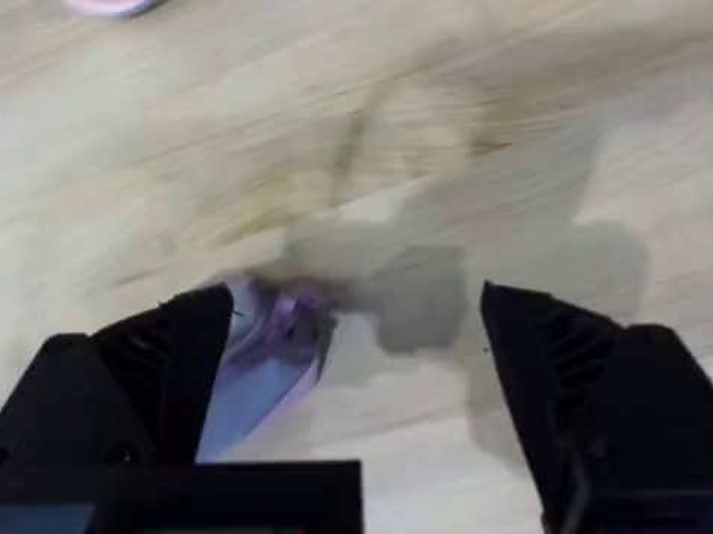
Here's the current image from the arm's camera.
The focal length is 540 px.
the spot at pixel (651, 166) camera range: 27.3 cm
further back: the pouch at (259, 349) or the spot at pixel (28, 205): the spot at pixel (28, 205)
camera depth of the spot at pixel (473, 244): 29.5 cm
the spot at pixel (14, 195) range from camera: 33.9 cm
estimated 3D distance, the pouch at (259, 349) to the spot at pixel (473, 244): 12.7 cm
